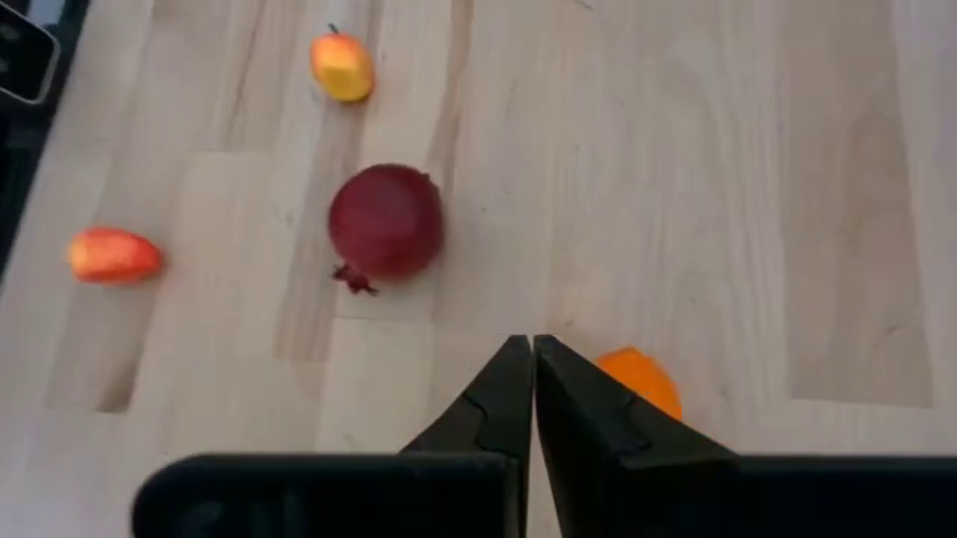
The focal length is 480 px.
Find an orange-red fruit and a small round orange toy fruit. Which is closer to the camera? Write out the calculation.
Orange-red fruit: at (114, 259), depth ≈ 21.4 cm
Small round orange toy fruit: at (633, 368), depth ≈ 16.9 cm
Comparison: 16.9 < 21.4
Answer: small round orange toy fruit
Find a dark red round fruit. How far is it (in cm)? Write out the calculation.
Position in the image: (386, 232)
Edges: (379, 164), (392, 282)
Span in the image = √((392 − 379)² + (282 − 164)²) = 119 px
Physical span ≈ 4.6 cm
Distance = focal length × physical span ÷ span in the image = 480 × 4.6 ÷ 119 = 18.6 cm
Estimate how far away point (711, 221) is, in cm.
19.9
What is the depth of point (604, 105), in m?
0.219
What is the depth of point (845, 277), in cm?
18.6
